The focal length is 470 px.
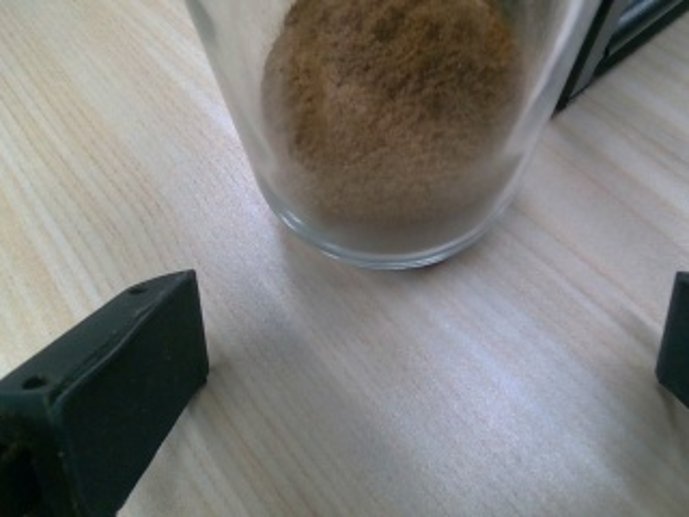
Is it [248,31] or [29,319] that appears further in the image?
[29,319]

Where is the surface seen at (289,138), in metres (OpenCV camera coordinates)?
(-0.011, -0.025, 0.099)

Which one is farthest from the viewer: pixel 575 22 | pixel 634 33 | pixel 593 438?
pixel 634 33

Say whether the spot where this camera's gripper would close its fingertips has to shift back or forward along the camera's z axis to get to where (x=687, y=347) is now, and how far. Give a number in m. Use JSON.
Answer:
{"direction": "back", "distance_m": 0.029}

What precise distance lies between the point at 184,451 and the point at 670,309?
117 mm

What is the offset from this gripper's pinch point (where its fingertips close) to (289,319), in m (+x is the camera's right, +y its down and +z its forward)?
(-0.035, 0.011, 0.027)

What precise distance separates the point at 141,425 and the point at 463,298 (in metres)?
0.091

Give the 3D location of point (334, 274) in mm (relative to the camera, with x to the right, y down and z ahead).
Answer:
(-3, 5, 143)

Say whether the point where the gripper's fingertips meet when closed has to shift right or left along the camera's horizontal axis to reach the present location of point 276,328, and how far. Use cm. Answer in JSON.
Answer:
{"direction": "left", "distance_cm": 3.9}

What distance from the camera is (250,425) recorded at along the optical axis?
12.5 centimetres

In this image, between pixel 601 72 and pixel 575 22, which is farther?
pixel 601 72

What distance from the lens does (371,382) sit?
0.127 metres

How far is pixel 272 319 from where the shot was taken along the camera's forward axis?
13.8 cm

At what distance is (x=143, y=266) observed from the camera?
150mm

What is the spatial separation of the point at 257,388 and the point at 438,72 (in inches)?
3.66

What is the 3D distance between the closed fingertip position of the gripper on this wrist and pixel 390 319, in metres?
0.027

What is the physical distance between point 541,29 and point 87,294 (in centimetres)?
14.0

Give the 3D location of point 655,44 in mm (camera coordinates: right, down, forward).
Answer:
(125, -86, 175)

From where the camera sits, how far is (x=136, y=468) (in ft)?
0.250

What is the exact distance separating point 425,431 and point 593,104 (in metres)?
0.132

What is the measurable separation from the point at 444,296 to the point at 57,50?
0.183m

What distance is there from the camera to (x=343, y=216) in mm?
116

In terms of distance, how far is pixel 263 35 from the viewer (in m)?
0.079

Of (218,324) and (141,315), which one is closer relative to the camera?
(141,315)

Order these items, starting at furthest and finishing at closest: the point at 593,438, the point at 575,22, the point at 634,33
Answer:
the point at 634,33, the point at 593,438, the point at 575,22

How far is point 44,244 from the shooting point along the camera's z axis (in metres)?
0.156

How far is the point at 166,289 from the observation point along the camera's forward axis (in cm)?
8.7
